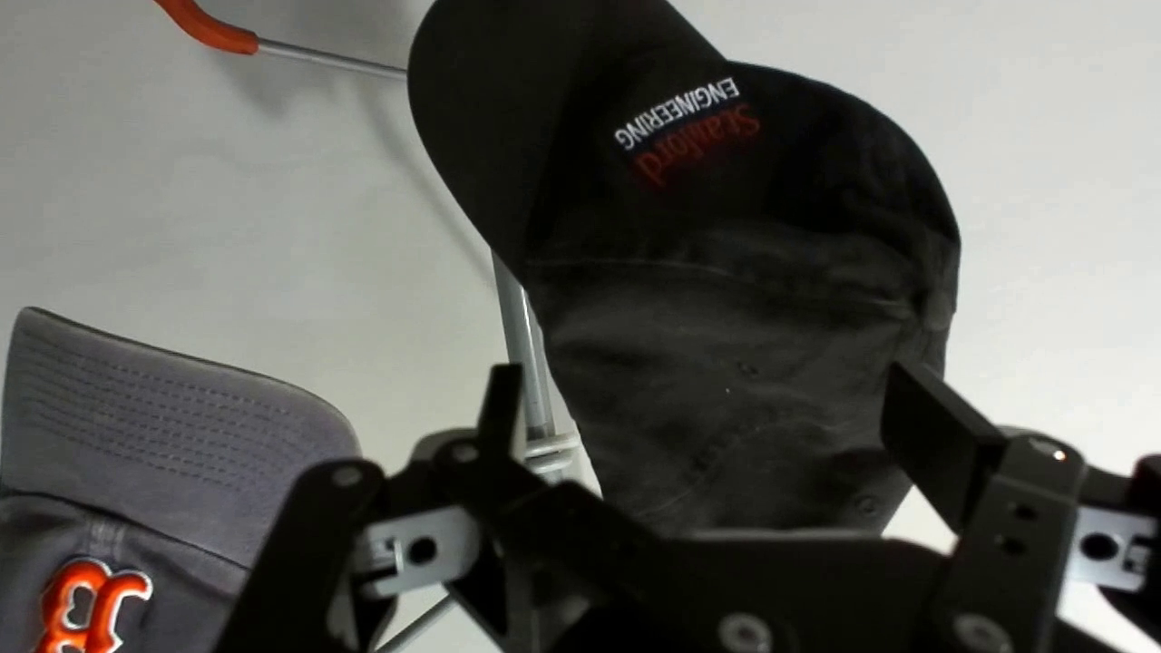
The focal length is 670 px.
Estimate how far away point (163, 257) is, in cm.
73.4
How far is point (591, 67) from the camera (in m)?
0.258
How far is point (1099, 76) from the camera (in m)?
0.639
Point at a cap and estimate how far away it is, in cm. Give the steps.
Position in the image: (707, 207)
Endpoints: (507, 266), (958, 266)
Apparent span = 958 - 507 = 451 px
Actual span: about 15.8 cm
Distance from the camera = focal length * actual span / apparent span = 670 * 15.8 / 451 = 23.5 cm
